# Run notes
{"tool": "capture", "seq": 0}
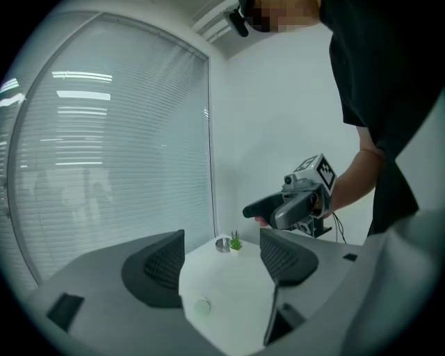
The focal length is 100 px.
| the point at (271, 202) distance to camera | 8.3 inches |
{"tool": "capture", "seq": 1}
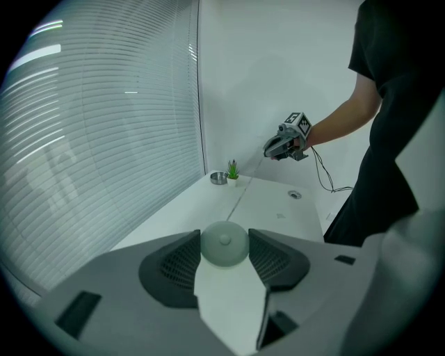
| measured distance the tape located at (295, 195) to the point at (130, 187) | 27.3 inches |
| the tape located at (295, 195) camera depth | 17.0 inches |
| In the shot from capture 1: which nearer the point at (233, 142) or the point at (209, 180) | The point at (209, 180) |
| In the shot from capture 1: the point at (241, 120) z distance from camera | 28.6 inches |
